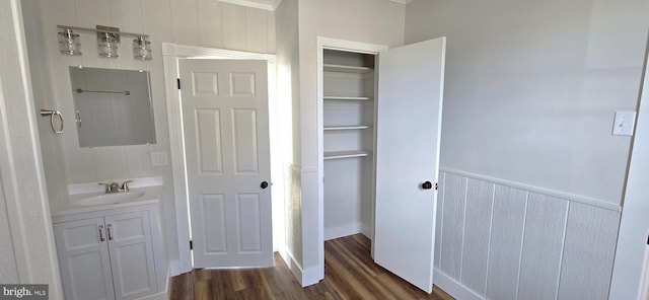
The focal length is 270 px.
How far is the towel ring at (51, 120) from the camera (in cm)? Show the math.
Edge pixels: (45, 109), (62, 133)
True span ≈ 20.2 cm
Apparent span = √((62 − 45)² + (133 − 109)²) = 29 px
Distance from the camera = focal length × true span / apparent span = 270 × 20.2 / 29 = 188.1 cm
